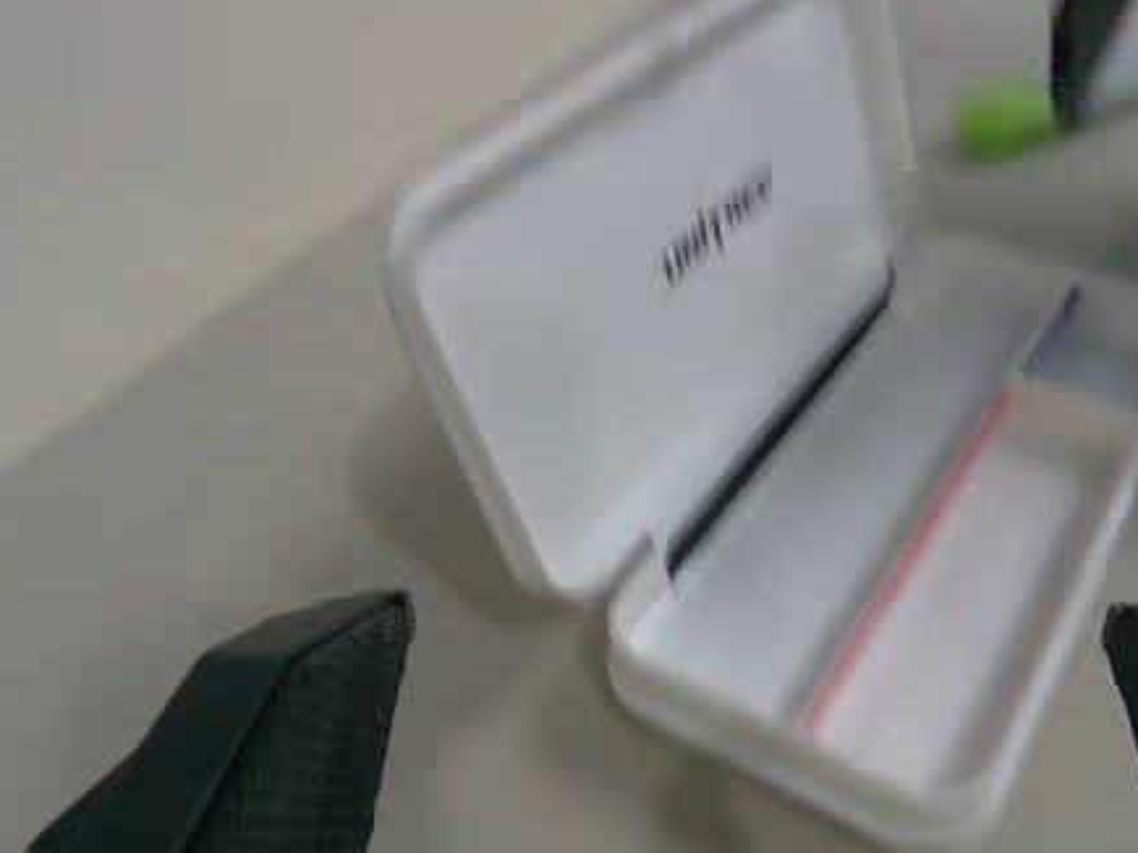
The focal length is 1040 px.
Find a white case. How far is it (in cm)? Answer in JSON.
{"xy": [841, 508], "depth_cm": 26.3}
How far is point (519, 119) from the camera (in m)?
0.194
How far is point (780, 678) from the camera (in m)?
0.229
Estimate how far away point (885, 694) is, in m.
0.225
